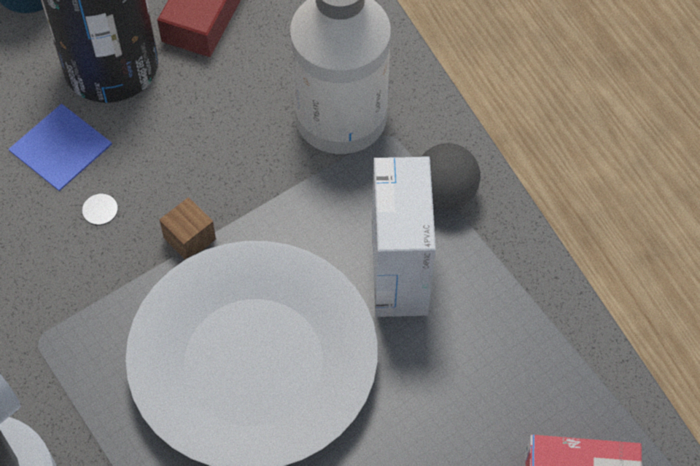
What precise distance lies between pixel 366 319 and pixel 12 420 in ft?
0.716

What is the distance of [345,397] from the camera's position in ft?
2.714

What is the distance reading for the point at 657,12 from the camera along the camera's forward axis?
6.706 ft

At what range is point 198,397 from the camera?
0.838 metres

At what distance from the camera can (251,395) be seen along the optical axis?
83.9 centimetres

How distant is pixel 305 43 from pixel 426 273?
160mm

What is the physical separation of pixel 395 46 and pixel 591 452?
0.332m

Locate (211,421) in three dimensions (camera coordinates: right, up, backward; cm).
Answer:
(-8.3, -11.3, -82.8)

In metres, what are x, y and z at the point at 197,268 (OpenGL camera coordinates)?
(-0.096, -0.022, -0.867)

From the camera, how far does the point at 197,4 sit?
0.957 m

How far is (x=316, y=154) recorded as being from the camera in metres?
0.930

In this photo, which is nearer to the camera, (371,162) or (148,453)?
(148,453)

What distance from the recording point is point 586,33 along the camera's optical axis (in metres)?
2.025

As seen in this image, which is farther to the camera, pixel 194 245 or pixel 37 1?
pixel 37 1

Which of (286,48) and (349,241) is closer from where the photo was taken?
(349,241)

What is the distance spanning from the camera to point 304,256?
86.9 centimetres

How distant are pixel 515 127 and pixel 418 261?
116.6cm
